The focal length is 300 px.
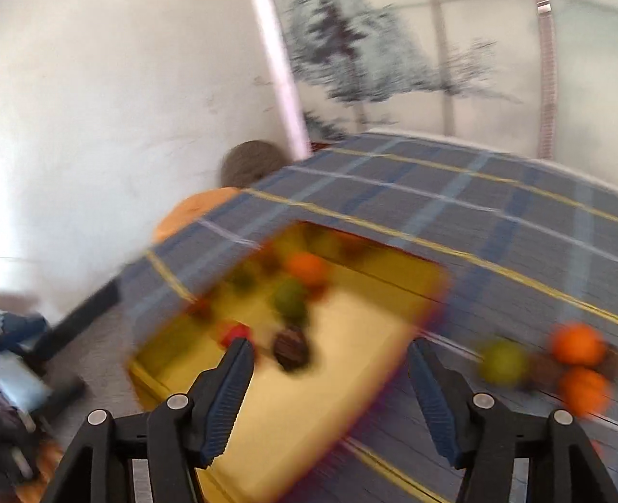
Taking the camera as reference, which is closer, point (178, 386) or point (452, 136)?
point (178, 386)

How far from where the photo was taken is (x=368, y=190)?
0.444m

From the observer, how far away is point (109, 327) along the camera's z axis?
131.0cm

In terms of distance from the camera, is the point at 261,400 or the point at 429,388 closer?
the point at 429,388

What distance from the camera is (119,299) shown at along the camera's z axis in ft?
4.810

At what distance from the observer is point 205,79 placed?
136.4 centimetres

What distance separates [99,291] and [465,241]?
5.810 feet

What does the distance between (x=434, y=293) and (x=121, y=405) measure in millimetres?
1280

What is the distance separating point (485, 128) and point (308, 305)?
983 mm

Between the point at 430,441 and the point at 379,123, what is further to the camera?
the point at 379,123

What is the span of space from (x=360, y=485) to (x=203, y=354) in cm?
18.5

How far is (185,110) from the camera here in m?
1.378

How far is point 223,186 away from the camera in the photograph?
1.604m

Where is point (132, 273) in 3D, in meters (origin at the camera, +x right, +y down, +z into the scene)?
(-0.291, 0.033, 0.424)

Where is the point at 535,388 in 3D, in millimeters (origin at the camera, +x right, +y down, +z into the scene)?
(158, 95, 145)

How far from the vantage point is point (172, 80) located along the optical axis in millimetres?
1257

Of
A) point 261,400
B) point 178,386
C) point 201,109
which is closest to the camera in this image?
point 261,400

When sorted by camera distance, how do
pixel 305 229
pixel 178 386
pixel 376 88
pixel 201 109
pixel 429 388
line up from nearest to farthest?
pixel 429 388 → pixel 178 386 → pixel 305 229 → pixel 376 88 → pixel 201 109

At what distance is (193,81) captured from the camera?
1327 mm

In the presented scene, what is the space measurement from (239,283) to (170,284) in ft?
0.480

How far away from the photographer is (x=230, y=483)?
0.159m

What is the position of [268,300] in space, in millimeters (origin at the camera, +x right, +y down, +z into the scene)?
(-43, 50, 302)

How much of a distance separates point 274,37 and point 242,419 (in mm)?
1872
